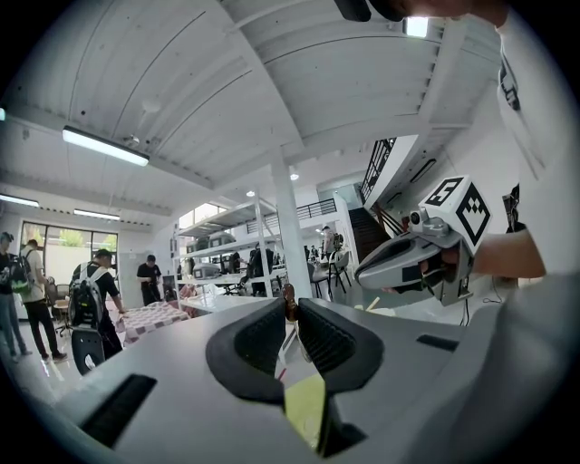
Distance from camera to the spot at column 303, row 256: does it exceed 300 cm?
No.
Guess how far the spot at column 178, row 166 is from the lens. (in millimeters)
Roughly 1832 mm.
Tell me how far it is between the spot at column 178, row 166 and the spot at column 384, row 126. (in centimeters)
Roughly 344 cm.
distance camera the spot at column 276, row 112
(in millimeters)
Roughly 1400 mm.
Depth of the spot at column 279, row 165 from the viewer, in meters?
Roughly 1.96 m.
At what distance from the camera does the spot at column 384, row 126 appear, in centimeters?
Roughly 157 cm.
